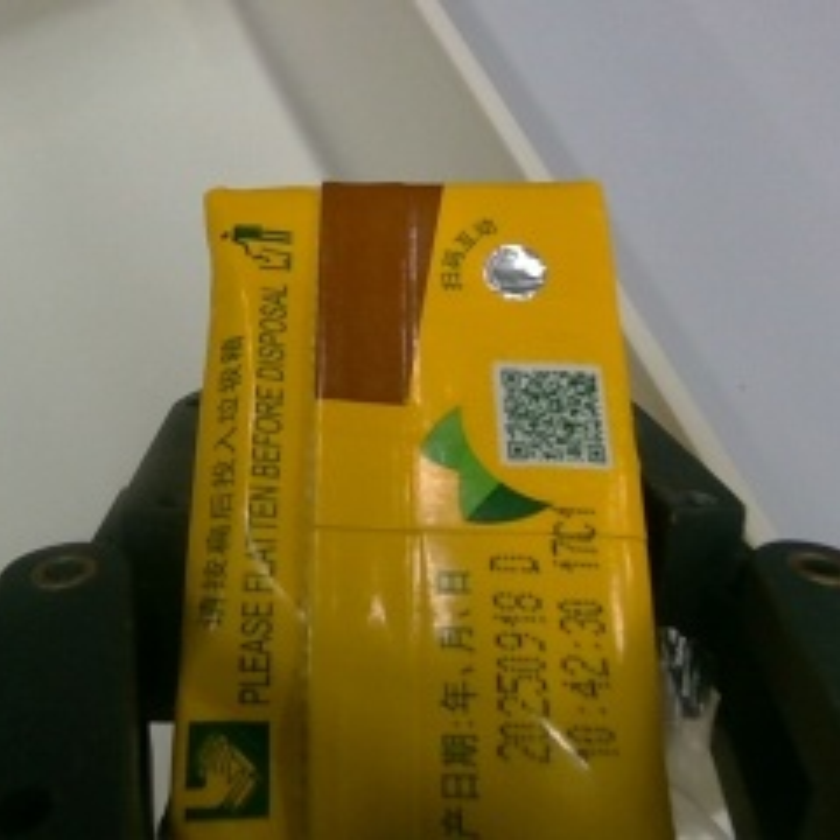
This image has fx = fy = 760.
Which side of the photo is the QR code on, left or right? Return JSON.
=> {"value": "right"}
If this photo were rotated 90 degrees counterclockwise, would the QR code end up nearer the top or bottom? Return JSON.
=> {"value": "top"}
